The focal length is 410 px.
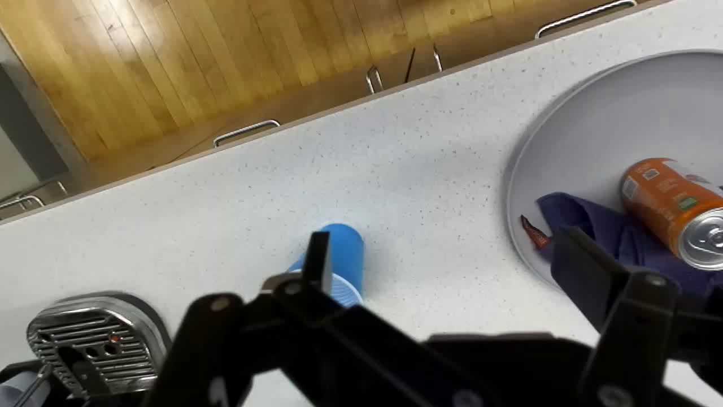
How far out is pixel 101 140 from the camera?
1.453 m

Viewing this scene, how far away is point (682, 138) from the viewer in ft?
1.230

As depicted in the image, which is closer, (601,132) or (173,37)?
(601,132)

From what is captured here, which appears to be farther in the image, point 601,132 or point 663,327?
point 601,132

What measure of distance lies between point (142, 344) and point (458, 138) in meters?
0.485

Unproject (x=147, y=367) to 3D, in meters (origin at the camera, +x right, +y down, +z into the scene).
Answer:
(-0.301, 0.233, 0.568)

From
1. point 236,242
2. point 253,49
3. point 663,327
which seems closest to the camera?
point 663,327

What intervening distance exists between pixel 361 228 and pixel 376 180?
0.063 metres

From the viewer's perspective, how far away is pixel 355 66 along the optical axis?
1230 mm

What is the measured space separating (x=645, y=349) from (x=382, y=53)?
1212mm

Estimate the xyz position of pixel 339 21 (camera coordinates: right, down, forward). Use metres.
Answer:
(-0.074, -0.507, 1.182)

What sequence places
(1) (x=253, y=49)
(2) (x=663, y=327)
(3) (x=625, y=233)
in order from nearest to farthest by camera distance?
(2) (x=663, y=327) < (3) (x=625, y=233) < (1) (x=253, y=49)

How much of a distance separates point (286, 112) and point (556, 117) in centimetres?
76.2

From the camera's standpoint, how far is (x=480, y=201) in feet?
1.419

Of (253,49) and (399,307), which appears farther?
(253,49)

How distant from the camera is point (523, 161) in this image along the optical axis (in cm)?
39.7

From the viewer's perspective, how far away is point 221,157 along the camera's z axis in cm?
45.2

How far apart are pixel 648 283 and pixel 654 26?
1.087 ft

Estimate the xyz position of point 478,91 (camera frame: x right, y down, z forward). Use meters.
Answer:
(0.106, -0.100, 0.385)

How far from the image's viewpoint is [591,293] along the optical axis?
0.133 metres

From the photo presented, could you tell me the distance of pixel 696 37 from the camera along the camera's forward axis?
0.342 meters

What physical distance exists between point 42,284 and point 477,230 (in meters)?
0.594

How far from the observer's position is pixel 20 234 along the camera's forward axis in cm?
54.2
